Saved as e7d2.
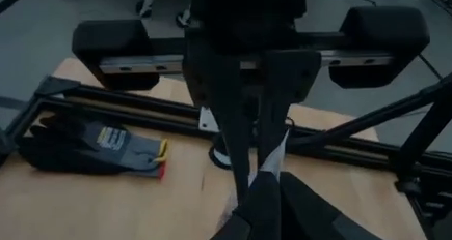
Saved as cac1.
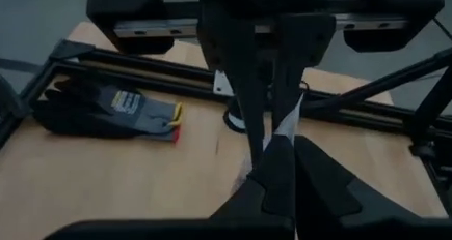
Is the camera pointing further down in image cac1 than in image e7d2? Yes
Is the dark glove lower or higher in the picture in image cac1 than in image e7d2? Higher
